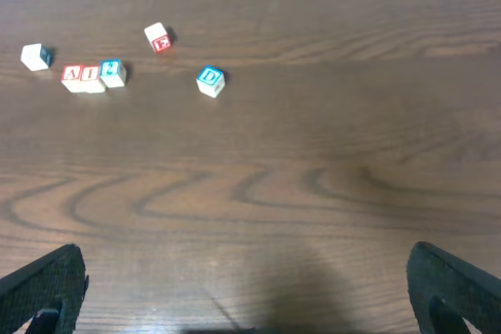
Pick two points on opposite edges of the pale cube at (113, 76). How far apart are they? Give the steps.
Actual size ~ 4.3 cm
Endpoints: (113, 60), (113, 87)
Apparent size = 87 - 60 = 27 px
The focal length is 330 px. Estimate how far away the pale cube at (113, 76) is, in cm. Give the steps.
Depth = focal length * actual size / apparent size = 330 * 4.3 / 27 = 52.6 cm
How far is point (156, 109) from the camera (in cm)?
51.2
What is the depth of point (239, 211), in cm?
43.6
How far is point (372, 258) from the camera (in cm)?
39.9
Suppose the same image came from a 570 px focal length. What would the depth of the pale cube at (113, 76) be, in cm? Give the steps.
Depth = focal length * actual size / apparent size = 570 * 4.3 / 27 = 90.8 cm
